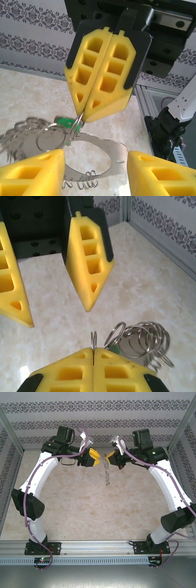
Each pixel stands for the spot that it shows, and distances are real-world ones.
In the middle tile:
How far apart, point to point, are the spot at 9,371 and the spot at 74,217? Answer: 47.9 cm
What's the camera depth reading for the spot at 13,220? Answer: 11.5 cm
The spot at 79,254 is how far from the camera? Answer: 10.6 cm
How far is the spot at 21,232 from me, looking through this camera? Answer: 12.7 cm
